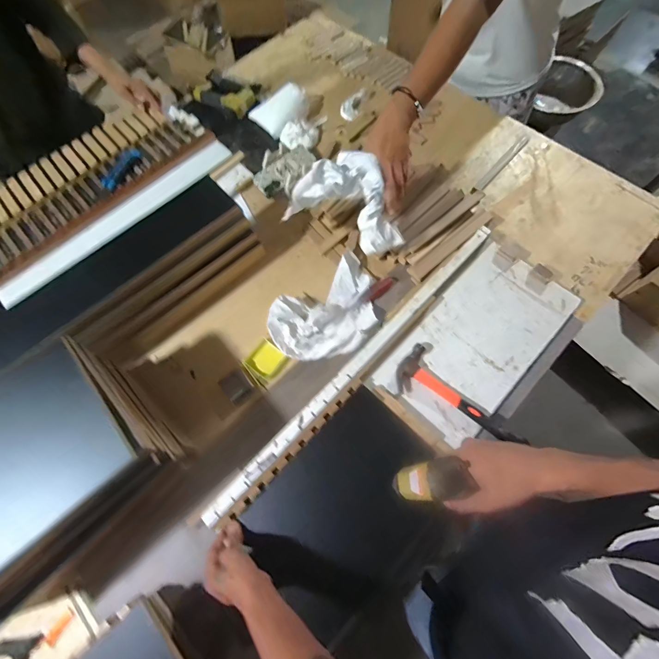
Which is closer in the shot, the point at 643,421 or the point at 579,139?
the point at 643,421

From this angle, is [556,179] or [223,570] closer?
[223,570]

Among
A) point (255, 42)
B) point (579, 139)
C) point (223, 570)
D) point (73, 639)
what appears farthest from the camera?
point (255, 42)

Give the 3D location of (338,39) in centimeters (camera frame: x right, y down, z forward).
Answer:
(2.6, -89.2, 101.8)

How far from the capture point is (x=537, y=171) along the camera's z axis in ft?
2.67

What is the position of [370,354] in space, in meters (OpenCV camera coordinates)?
(0.078, 0.048, 0.625)

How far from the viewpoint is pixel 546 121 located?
1.32 metres

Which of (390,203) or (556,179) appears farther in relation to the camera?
(556,179)

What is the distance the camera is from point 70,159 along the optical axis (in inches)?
33.41

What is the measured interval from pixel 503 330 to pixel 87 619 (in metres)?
0.89

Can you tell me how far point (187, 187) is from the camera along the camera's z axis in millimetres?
842

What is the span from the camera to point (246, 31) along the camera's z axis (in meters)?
1.83

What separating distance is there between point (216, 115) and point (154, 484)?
948mm

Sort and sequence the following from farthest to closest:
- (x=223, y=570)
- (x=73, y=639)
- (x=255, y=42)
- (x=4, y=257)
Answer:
(x=255, y=42) → (x=4, y=257) → (x=73, y=639) → (x=223, y=570)

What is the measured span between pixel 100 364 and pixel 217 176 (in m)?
0.53

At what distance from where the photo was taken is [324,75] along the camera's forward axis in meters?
0.99

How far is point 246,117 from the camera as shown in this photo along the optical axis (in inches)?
36.05

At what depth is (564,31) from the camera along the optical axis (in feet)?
4.80

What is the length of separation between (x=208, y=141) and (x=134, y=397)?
2.192ft

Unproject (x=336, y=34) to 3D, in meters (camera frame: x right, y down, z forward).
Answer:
(0.023, -0.936, 1.050)

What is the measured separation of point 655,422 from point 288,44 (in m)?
1.83

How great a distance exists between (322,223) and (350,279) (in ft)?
0.59

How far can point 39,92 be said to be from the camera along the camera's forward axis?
2.738 ft
